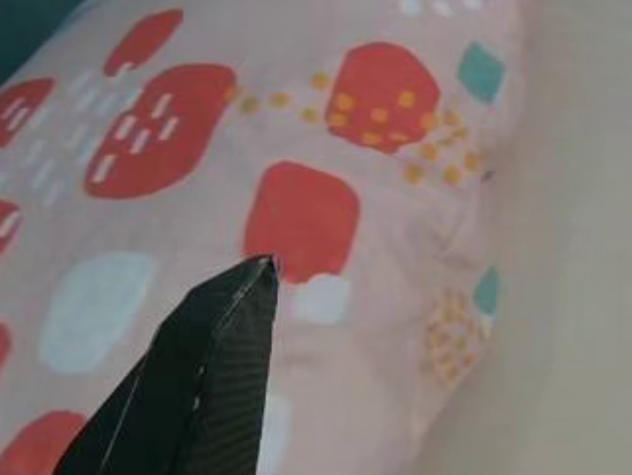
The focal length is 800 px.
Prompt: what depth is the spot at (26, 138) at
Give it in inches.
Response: It's roughly 17 in from the lens.

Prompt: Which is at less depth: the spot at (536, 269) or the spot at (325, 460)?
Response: The spot at (325, 460) is the nearer one.

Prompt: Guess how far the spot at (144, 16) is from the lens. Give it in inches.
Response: About 19 in.

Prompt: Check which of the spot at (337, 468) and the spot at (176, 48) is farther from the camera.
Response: The spot at (176, 48) is further away.

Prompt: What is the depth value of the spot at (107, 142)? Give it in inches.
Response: 16 in from the camera.

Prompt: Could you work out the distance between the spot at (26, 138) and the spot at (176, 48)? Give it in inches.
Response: Close to 4 in.

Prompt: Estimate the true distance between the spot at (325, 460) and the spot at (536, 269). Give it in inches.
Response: ~7 in

